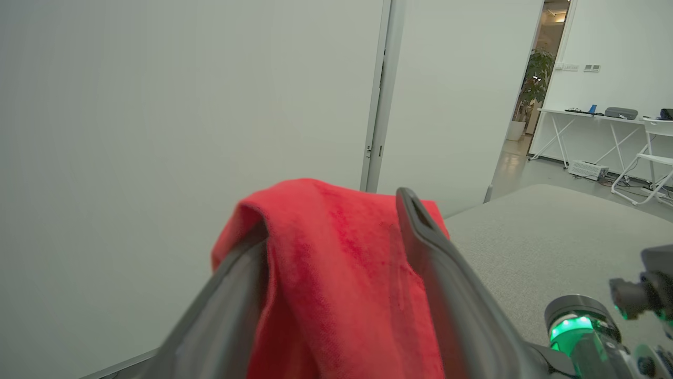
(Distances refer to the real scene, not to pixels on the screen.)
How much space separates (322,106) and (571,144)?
4075 mm

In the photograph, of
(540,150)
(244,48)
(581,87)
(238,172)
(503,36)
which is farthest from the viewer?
(540,150)

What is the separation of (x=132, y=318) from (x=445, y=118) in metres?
1.07

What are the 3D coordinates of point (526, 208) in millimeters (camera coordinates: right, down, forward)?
(572, 88, 770)

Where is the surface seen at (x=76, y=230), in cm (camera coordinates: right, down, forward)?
(-42.5, 8.3, 39.1)

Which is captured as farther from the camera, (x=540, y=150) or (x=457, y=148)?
(x=540, y=150)

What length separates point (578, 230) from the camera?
63.9 centimetres

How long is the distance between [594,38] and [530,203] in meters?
3.75

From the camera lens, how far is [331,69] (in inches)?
23.66

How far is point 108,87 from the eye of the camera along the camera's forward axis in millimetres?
361

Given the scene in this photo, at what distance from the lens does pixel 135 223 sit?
1.456 feet

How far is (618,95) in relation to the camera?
281.3cm

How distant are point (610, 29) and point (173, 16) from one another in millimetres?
4463

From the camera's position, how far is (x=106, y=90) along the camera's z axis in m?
0.36

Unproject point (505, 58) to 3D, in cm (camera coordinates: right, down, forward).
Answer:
(72.9, -52.9, 110.7)

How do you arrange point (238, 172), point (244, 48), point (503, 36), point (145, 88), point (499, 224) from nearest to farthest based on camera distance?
1. point (145, 88)
2. point (244, 48)
3. point (238, 172)
4. point (499, 224)
5. point (503, 36)

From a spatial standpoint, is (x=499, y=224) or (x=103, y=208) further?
(x=499, y=224)

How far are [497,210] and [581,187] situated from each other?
2833 mm

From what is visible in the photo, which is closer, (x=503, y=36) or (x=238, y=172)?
(x=238, y=172)

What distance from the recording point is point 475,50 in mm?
946

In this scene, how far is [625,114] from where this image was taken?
2693 mm

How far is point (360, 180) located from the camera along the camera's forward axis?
2.574 feet

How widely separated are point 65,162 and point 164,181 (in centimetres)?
13.5
